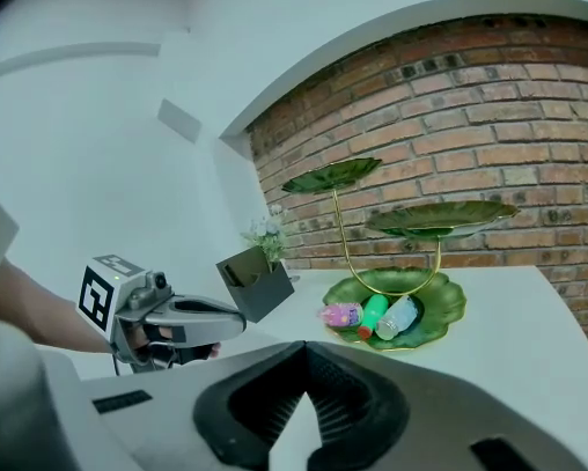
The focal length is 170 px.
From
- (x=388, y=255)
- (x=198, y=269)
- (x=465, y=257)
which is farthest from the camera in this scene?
(x=198, y=269)

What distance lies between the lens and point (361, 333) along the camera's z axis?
0.215 m

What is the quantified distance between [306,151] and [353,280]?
1.711 feet

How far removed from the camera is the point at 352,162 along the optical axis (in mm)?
207

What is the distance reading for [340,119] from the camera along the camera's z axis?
21.02 inches

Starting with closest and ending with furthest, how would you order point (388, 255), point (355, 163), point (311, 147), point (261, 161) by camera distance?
1. point (355, 163)
2. point (388, 255)
3. point (311, 147)
4. point (261, 161)

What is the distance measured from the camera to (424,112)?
0.370 meters

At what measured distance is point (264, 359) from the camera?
0.079 meters

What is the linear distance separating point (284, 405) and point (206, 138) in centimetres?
94.4

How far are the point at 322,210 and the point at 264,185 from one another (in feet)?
1.105

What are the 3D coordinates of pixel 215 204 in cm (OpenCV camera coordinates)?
(-34.1, -13.9, 74.3)

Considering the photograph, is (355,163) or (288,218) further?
(288,218)

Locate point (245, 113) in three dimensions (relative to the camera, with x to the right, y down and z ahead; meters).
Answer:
(-0.198, -0.490, 0.637)

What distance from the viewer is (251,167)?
0.845 meters

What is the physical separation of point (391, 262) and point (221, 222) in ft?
2.307

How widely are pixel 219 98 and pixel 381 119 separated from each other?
2.100 ft

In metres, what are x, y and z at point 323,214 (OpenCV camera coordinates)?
(0.115, -0.083, 0.681)

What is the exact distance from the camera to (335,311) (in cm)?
24.5

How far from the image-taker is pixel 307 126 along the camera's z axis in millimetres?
619

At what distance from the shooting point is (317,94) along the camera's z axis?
552mm

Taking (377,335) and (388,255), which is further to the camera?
(388,255)

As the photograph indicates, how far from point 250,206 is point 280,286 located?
476 mm

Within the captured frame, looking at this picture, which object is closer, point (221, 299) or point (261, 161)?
point (221, 299)
